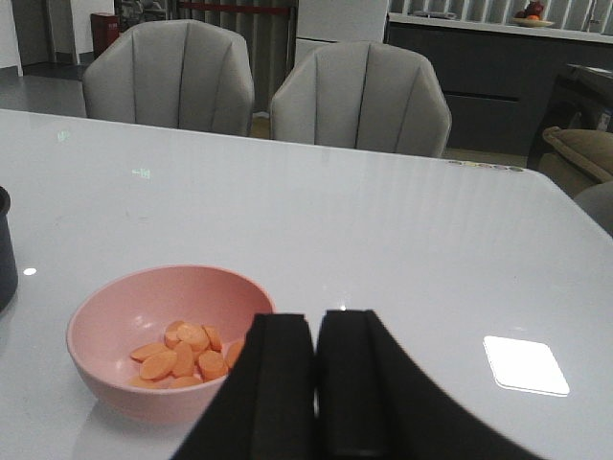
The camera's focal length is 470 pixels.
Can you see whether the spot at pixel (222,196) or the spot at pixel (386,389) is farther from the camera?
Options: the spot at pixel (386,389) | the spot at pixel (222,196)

the spot at pixel (222,196)

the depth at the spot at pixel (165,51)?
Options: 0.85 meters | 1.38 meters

1.38 meters

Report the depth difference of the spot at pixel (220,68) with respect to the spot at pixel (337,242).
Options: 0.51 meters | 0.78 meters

0.78 meters

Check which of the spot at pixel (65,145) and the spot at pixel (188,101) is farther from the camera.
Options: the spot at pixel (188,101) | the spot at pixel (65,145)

the spot at pixel (188,101)

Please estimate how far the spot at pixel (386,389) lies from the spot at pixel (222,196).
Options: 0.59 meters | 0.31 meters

0.59 meters

